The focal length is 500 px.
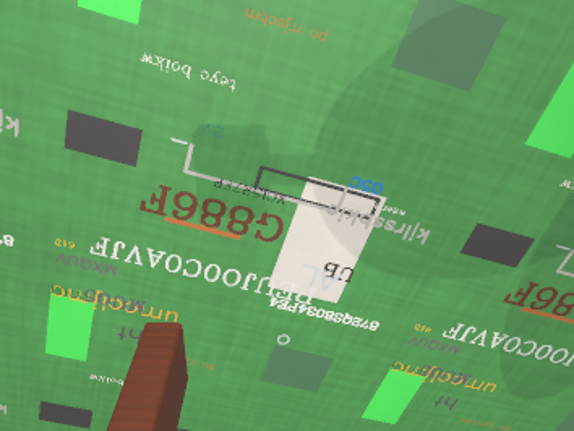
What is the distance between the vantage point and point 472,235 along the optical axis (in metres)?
0.220

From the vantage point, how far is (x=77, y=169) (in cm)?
20.1

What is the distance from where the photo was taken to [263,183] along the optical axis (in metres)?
0.206

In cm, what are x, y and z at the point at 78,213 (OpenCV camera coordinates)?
(-8.8, -0.1, 21.2)

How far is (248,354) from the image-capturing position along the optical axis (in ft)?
0.840

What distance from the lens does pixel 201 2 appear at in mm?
170

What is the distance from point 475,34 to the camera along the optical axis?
177 millimetres

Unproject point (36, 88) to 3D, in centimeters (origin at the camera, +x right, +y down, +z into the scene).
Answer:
(-9.2, -4.7, 18.4)

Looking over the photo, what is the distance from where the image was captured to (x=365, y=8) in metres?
0.172

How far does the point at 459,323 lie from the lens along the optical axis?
24.7 centimetres

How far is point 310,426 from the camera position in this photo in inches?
11.28
